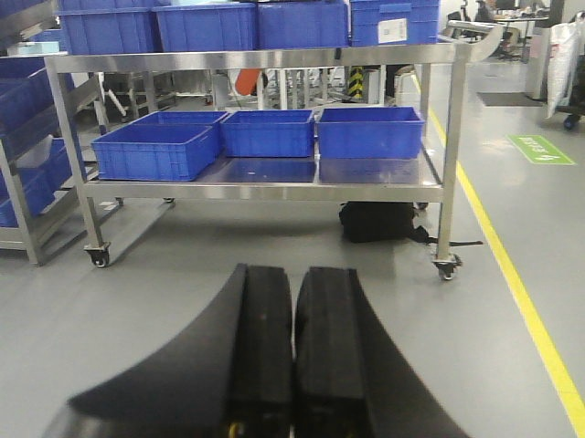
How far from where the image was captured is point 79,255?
2.029m

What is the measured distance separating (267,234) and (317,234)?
0.236 m

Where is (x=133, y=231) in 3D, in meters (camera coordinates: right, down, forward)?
(-0.730, 0.159, 2.220)

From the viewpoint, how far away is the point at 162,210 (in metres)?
2.435

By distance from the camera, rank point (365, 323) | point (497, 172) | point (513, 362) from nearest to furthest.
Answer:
point (365, 323) < point (513, 362) < point (497, 172)

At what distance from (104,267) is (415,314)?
126.6 centimetres

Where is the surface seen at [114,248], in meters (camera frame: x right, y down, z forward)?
(-0.767, 0.227, 2.070)

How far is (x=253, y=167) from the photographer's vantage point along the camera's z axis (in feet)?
6.283

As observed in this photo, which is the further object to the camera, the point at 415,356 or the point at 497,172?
the point at 497,172

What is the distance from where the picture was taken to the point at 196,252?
2.009 metres

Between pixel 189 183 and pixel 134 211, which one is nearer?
pixel 189 183

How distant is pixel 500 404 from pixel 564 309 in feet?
1.773

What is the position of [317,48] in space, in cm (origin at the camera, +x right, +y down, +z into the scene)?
(11.6, -51.4, 155.9)

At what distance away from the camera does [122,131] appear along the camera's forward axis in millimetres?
2004

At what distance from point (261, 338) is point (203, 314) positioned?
13 millimetres

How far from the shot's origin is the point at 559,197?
7.824 ft

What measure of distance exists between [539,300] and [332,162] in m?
0.917

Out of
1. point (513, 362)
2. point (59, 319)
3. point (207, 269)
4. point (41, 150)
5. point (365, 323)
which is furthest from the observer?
point (41, 150)

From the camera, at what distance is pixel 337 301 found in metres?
0.093

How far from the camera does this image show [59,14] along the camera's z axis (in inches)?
62.16

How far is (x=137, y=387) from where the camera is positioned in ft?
0.206

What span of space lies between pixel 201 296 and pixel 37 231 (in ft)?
2.696
